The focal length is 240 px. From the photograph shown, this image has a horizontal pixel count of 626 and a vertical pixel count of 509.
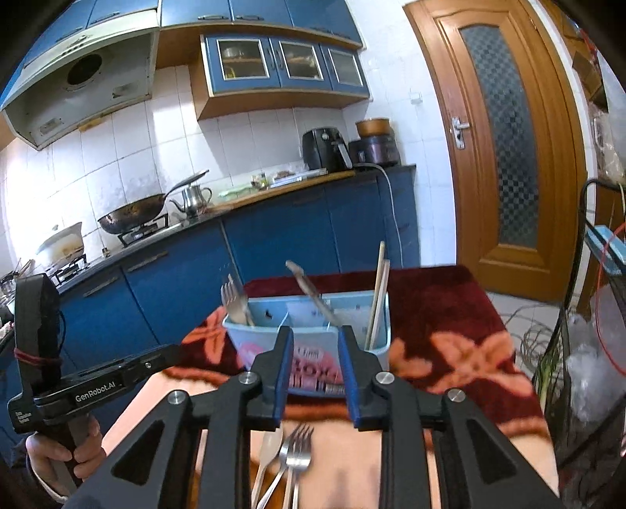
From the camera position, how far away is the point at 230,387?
7.4cm

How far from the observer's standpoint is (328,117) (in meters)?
1.489

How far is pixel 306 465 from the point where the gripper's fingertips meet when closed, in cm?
16.1

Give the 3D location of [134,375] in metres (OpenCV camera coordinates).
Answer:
(-0.124, 0.072, 0.119)

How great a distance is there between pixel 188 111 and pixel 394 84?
126.5cm

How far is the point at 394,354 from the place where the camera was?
302mm

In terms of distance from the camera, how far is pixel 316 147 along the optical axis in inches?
45.79

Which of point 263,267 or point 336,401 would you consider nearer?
point 336,401

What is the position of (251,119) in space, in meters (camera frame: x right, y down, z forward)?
(-0.368, -0.903, 1.186)

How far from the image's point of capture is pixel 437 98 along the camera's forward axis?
964mm

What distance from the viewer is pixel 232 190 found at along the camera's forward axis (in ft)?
3.693

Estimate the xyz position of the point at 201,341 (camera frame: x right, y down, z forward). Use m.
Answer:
(-0.218, 0.135, 0.417)

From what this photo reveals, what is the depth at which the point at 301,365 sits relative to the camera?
0.252 meters

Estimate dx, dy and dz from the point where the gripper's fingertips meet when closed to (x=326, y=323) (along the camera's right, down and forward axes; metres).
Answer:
(0.014, 0.028, 0.162)

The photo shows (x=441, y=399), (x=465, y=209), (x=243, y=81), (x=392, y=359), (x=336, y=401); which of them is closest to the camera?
(x=441, y=399)

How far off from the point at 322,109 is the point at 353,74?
0.360 meters

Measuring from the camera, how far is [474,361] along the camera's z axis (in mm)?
249

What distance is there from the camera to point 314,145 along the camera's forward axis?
3.840ft

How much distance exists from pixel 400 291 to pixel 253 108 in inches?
51.20

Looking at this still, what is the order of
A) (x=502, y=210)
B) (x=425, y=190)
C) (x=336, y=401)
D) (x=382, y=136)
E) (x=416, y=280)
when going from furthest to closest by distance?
(x=425, y=190) → (x=382, y=136) → (x=502, y=210) → (x=416, y=280) → (x=336, y=401)

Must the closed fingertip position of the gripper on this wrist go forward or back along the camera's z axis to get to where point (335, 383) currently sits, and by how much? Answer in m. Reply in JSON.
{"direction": "forward", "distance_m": 0.123}

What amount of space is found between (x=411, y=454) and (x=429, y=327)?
321 mm

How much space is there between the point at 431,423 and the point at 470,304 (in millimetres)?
360

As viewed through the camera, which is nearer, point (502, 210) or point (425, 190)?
point (502, 210)

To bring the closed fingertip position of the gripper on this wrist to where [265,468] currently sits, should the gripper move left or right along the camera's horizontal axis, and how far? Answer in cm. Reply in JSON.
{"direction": "left", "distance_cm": 5.0}

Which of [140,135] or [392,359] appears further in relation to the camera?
[140,135]

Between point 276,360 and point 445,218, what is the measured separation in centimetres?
157.0
